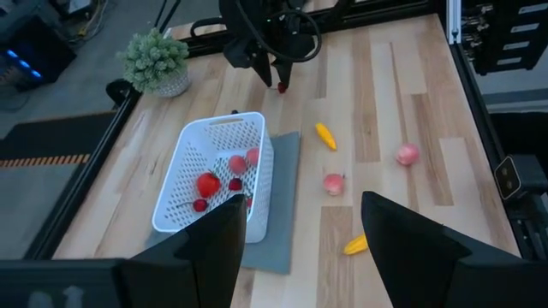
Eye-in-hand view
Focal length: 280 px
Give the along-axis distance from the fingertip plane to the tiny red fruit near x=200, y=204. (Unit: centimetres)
30.0 cm
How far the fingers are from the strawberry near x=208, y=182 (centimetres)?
37.0 cm
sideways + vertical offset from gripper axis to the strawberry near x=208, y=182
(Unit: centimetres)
12.4 cm left and 14.1 cm down
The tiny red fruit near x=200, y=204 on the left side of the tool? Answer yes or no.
yes
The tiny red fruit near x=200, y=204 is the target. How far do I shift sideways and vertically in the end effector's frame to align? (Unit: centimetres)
13.5 cm left and 17.1 cm down
